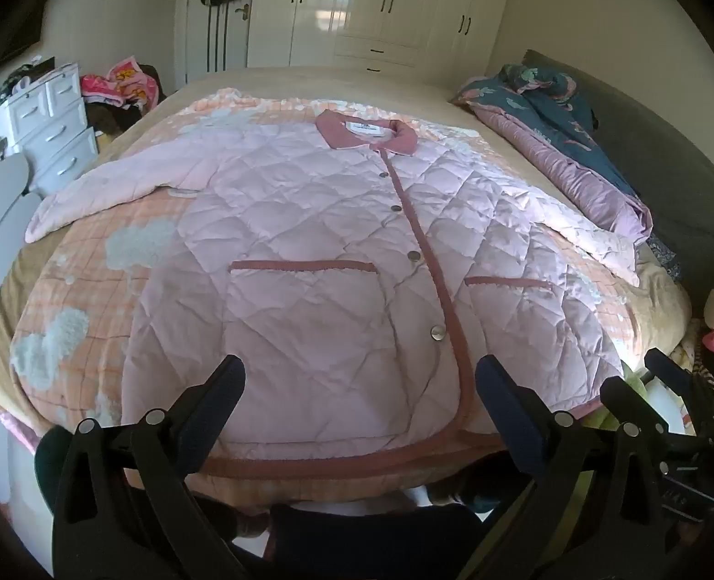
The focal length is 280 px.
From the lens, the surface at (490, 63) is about 200.8 cm away.
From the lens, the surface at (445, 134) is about 74.1 cm away.
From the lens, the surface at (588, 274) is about 40.5 cm away.
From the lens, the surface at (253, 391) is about 19.2 cm away.
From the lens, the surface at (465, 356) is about 24.4 cm away.
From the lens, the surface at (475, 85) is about 111.3 cm away.
